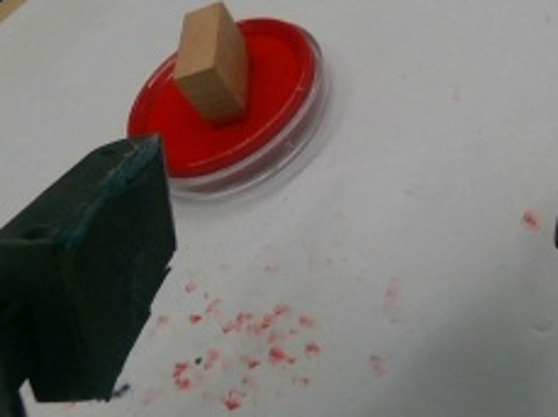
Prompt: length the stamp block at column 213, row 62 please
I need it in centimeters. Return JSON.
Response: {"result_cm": 4.0}

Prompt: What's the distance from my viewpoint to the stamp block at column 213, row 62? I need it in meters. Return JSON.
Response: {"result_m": 0.163}

